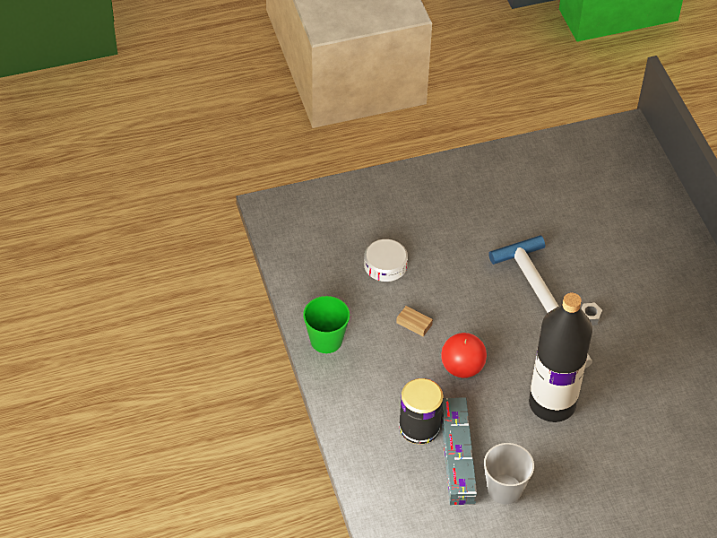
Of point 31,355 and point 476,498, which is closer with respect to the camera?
point 476,498

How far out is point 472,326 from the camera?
3211 millimetres

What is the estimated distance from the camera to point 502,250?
329.3cm

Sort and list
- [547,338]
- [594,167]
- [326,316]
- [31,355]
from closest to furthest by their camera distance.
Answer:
[547,338], [326,316], [594,167], [31,355]

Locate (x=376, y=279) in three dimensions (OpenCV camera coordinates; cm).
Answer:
(3.6, 2.0, 326.9)

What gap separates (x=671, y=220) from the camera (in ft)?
11.10

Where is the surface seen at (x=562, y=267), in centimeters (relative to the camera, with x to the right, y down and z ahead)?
(39.9, -0.3, 330.3)

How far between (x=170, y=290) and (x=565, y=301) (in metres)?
1.42

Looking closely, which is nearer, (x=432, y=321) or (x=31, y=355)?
(x=432, y=321)

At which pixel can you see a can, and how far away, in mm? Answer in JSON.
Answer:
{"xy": [420, 411], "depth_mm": 2960}

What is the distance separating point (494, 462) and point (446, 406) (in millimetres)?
145

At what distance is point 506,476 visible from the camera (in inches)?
118.19

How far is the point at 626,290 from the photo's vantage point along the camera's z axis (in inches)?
128.81

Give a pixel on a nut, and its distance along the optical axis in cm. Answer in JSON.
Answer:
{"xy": [594, 310], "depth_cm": 322.6}

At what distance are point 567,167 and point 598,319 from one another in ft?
1.32

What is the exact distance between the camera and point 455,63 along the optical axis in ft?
14.87

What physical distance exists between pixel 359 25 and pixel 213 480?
1212 millimetres

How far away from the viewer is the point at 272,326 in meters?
3.98

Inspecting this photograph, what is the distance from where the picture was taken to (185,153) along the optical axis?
14.146 feet
